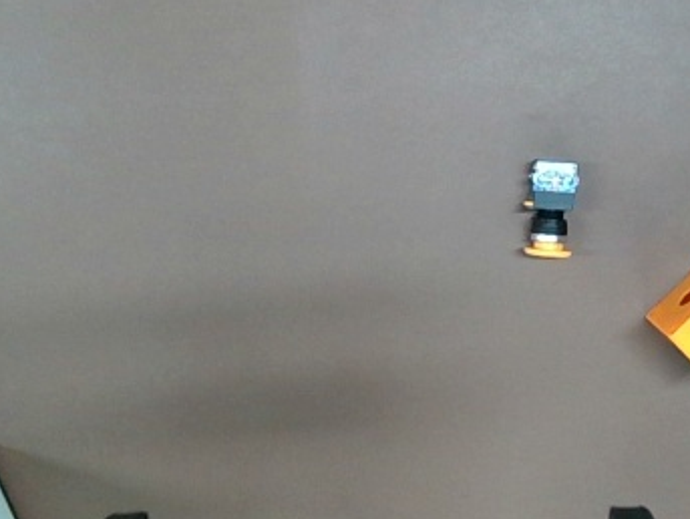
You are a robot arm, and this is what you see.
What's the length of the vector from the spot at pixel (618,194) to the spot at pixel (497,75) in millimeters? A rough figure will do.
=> The direct distance between the spot at pixel (618,194) and the spot at pixel (497,75) works out to 138 millimeters.
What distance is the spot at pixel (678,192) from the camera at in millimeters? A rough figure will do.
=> The range from the camera to the spot at pixel (678,192) is 610 millimeters.
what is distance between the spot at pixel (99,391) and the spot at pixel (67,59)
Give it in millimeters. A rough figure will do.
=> Measured in 3D, the distance from the spot at pixel (99,391) to the spot at pixel (67,59) is 282 millimeters.
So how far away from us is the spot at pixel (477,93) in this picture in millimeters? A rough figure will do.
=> The camera sees the spot at pixel (477,93) at a depth of 621 millimeters.
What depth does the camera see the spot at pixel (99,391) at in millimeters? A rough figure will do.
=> The spot at pixel (99,391) sits 702 millimeters from the camera.
